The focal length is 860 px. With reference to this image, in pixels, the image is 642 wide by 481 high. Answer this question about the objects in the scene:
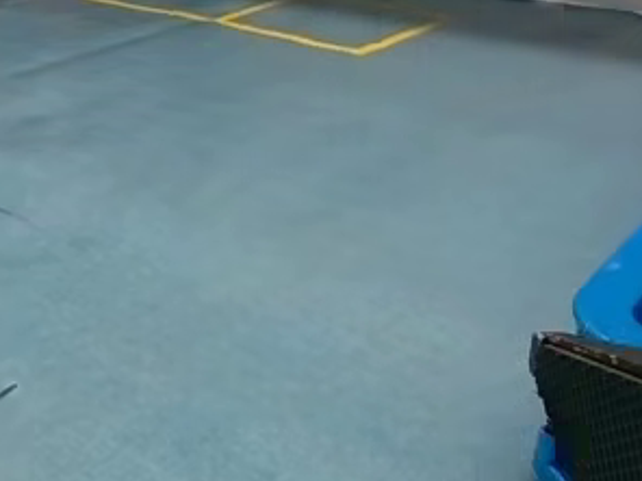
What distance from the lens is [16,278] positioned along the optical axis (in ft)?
1.05

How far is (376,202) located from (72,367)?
17.6cm

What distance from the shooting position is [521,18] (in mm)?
730

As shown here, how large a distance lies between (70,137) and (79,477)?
0.873 ft

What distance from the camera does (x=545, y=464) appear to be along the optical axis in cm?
23.6

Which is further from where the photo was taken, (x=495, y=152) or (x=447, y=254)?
(x=495, y=152)

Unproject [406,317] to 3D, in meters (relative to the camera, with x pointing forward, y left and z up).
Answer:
(0.316, -0.030, -0.028)

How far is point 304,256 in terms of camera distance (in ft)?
1.15

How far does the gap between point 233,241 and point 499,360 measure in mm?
121

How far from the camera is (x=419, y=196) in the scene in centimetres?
41.1

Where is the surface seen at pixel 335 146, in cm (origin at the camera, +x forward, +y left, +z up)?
(46.3, -0.6, 5.0)

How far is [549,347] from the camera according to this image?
11.0cm

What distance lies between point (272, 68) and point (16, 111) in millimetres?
180

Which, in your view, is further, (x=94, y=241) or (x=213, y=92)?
(x=213, y=92)

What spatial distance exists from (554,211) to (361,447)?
0.633ft

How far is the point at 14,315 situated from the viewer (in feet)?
0.97

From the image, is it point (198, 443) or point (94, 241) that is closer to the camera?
point (198, 443)

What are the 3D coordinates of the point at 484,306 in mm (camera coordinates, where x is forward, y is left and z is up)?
(326, -58, -24)

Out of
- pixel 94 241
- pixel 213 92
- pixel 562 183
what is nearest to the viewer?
pixel 94 241

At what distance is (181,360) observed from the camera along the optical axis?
27.9 cm

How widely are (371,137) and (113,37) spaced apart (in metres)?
0.27

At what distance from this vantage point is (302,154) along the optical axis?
44.8 centimetres

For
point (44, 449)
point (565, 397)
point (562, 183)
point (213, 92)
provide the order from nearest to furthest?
point (565, 397)
point (44, 449)
point (562, 183)
point (213, 92)
